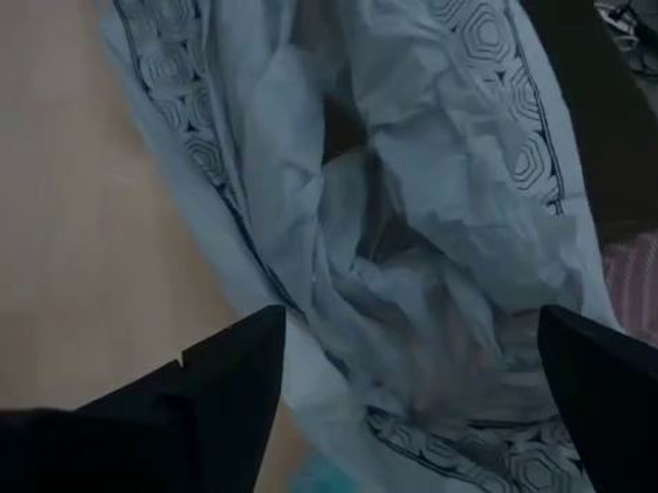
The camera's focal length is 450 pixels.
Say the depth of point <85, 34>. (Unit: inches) It's 16.9 inches away.
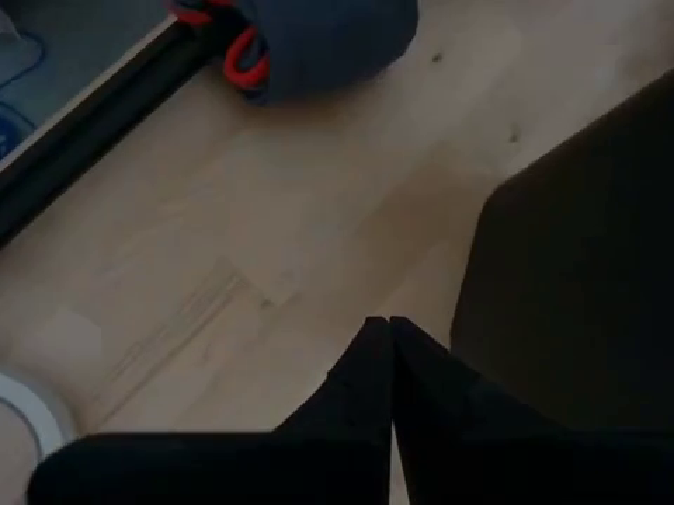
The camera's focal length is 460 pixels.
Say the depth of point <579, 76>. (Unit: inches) It's 11.8 inches away.
